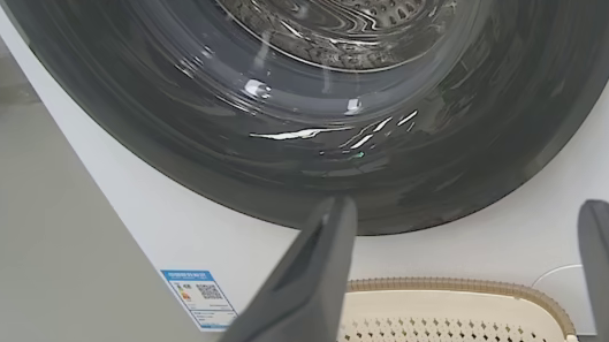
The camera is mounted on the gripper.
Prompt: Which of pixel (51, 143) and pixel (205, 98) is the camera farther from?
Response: Pixel (51, 143)

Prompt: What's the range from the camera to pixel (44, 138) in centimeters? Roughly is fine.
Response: 156 cm

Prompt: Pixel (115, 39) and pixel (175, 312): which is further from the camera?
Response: Pixel (175, 312)

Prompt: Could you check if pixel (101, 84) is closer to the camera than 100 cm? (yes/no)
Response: Yes

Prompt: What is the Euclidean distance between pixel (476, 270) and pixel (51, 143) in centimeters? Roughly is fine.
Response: 126 cm

